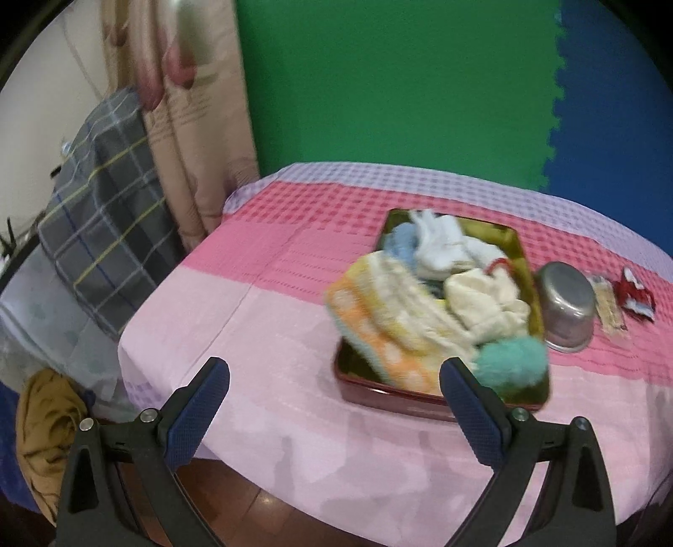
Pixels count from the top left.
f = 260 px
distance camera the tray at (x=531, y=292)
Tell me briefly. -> The tray at (x=531, y=292) sits 0.21m from the camera.
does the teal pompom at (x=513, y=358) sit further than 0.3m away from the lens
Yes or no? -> no
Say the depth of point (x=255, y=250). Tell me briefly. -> The range from the camera to point (x=255, y=250) is 0.37m.
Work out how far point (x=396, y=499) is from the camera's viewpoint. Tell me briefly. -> The distance between the lens and point (x=396, y=499) is 0.14m.
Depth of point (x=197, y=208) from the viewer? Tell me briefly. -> The range from the camera to point (x=197, y=208) is 0.55m.
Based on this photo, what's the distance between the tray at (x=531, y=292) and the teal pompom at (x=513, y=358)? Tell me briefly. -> Measured point to point, the tray at (x=531, y=292) and the teal pompom at (x=513, y=358) are 0.11m apart.
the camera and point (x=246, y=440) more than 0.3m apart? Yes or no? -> no
